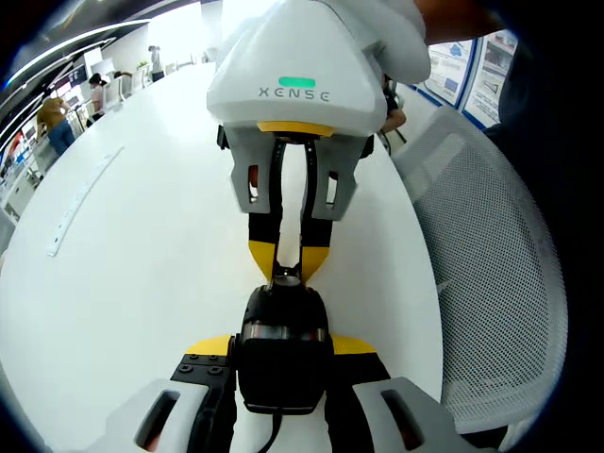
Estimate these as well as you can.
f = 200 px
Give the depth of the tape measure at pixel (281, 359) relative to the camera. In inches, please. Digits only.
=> 3.0
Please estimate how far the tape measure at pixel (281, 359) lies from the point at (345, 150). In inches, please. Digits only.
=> 4.7
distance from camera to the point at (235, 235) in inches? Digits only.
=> 8.1
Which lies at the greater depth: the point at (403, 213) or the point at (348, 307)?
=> point at (403, 213)
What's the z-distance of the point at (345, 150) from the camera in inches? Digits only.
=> 4.4
